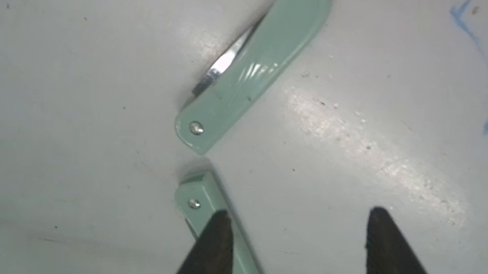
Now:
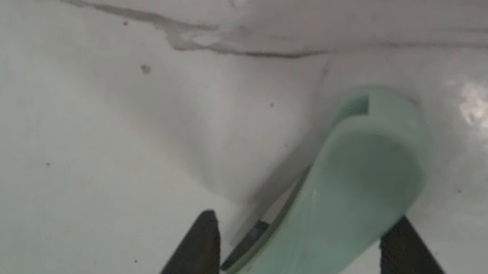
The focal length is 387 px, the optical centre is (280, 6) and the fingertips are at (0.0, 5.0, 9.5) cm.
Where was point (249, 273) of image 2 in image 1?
[214, 86]
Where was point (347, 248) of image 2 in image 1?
[282, 60]
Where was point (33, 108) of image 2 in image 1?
out of view
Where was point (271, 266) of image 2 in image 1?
[231, 77]
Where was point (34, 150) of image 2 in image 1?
[79, 6]
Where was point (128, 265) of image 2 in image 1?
[106, 116]
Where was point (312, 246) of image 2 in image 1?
[260, 61]
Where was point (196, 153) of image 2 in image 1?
[185, 3]
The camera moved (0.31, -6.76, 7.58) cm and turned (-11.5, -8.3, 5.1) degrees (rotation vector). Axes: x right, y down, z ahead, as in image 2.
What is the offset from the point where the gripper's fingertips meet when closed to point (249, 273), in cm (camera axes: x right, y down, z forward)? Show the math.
Same point in image 1: (214, 86)
Lens distortion: small
Corrected for the turn = (214, 86) rotated by (11.5, 8.3, -5.1) degrees = (275, 10)
Parallax in y = 10 - 273 = -263 px
Pixels from centre = 10 - 6 = 4 px
Depth = (focal length · move down - pixels from centre · move ahead) / parallax = (387 · (-6.76) - 4 · 7.58) / (-263) = (-2616.12 - 30.32) / (-263) = -2646.44 / (-263) = 10.1 cm
Right of the camera ≈ -0.8 cm
Down from the camera ≈ 6.5 cm
From the fingertips = (right, down, depth) - fingertips = (-0.8, 6.5, 10.1) - (0.0, 5.0, 9.5) = (-0.8, 1.5, 0.6) cm
If I closed now, would that point be between the fingertips? maybe
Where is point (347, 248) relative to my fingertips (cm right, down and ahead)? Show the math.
Same point in image 1: (282, 60)
Lens distortion: small
Corrected for the turn = (282, 60) rotated by (11.5, 8.3, -5.1) degrees = (340, -21)
Parallax in y = -21 - 248 = -269 px
Pixels from centre = -21 - 6 = -27 px
Depth = (focal length · move down - pixels from centre · move ahead) / parallax = (387 · (-6.76) - (-27) · 7.58) / (-269) = (-2616.12 - (-204.66)) / (-269) = -2411.46 / (-269) = 9.0 cm
Right of the camera ≈ 1.5 cm
Down from the camera ≈ 5.3 cm
From the fingertips = (right, down, depth) - fingertips = (1.5, 5.3, 9.0) - (0.0, 5.0, 9.5) = (1.5, 0.3, -0.5) cm
If I closed now, would that point be between the fingertips? yes
